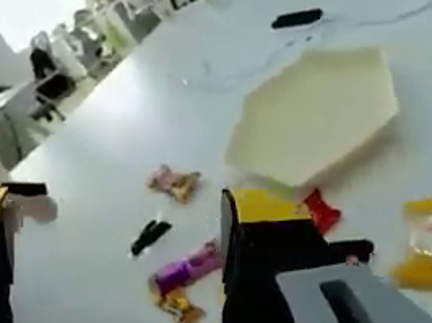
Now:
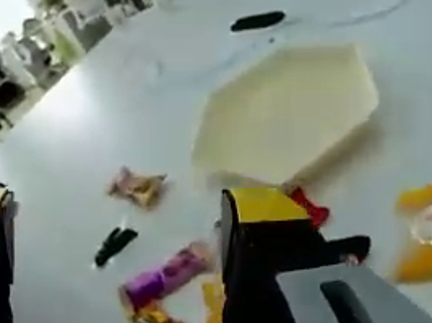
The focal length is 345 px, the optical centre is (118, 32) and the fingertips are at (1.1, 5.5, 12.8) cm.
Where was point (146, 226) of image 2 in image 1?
[180, 219]
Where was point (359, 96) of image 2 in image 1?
[380, 101]
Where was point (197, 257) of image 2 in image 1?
[218, 250]
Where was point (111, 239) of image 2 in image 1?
[147, 230]
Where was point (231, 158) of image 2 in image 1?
[260, 158]
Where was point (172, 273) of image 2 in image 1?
[198, 263]
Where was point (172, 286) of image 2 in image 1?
[198, 275]
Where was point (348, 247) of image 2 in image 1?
[350, 249]
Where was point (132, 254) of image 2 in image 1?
[165, 244]
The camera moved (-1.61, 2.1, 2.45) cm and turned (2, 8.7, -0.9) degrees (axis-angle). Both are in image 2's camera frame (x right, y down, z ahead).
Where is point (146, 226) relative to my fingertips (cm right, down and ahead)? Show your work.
Match in image 1: (180, 219)
Lens distortion: too large to triangulate
Estimated depth ≈ 31.0 cm
Right of the camera ≈ 2.9 cm
Down from the camera ≈ 19.7 cm
Offset = (right, down, depth) - fingertips = (2.9, 19.7, 31.0) - (1.1, 5.5, 12.8) = (1.8, 14.2, 18.2) cm
Would closing now pinch that exact spot? no
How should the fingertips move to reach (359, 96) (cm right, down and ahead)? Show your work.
Match in image 1: (380, 101)
Lens distortion: too large to triangulate
Estimated depth ≈ 27.1 cm
Right of the camera ≈ 23.5 cm
Down from the camera ≈ 6.2 cm
Offset = (right, down, depth) - fingertips = (23.5, 6.2, 27.1) - (1.1, 5.5, 12.8) = (22.4, 0.7, 14.3) cm
Would closing now pinch that exact spot? no
